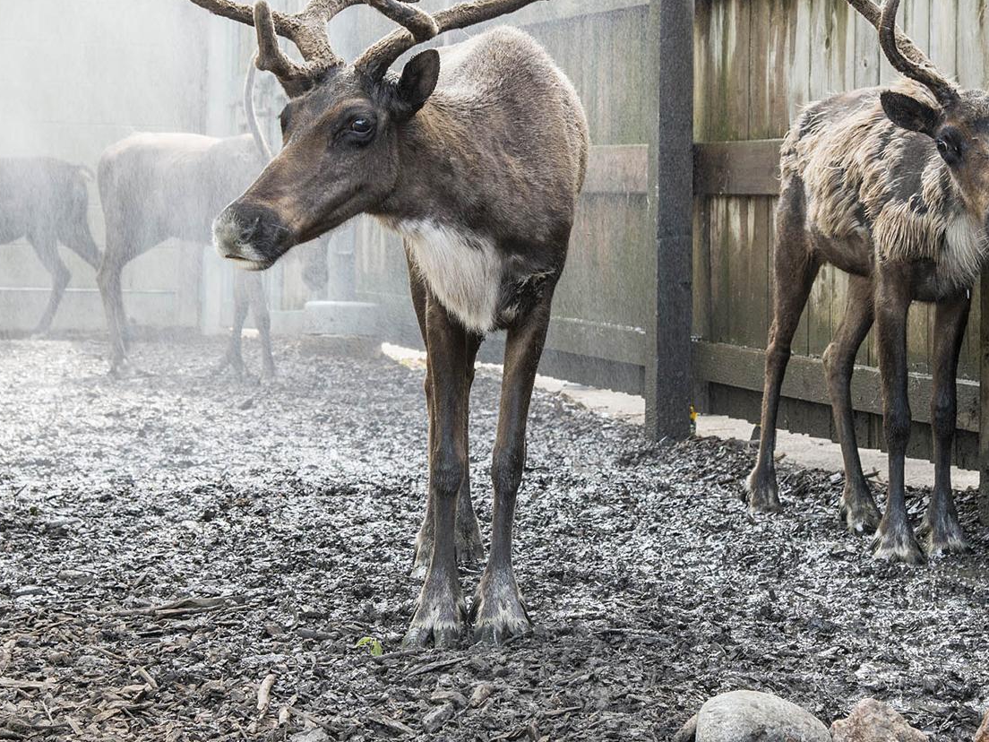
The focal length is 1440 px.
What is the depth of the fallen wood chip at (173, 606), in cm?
402.3
